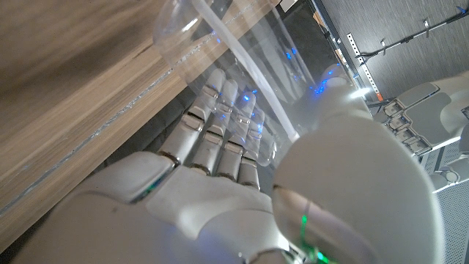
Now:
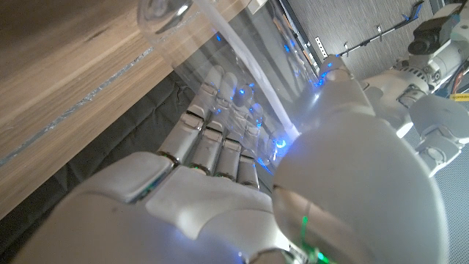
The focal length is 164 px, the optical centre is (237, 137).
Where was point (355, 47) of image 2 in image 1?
[394, 44]
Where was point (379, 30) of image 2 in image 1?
[427, 24]
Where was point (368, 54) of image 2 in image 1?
[410, 52]
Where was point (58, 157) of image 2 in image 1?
[98, 156]
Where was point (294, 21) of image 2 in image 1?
[325, 16]
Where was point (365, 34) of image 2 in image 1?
[407, 30]
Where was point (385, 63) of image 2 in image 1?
[431, 62]
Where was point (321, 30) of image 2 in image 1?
[354, 26]
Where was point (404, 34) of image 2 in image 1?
[459, 28]
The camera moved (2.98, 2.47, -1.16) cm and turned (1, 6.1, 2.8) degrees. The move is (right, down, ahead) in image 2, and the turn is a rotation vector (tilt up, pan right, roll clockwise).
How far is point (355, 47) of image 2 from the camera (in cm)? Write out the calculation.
Match in image 1: (394, 44)
Lens distortion: small, but non-square pixels can throw off triangulation
Estimated depth ≈ 187.3 cm
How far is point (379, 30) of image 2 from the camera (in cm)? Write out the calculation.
Match in image 1: (427, 24)
Lens distortion: small, but non-square pixels can throw off triangulation
Estimated depth ≈ 165.3 cm
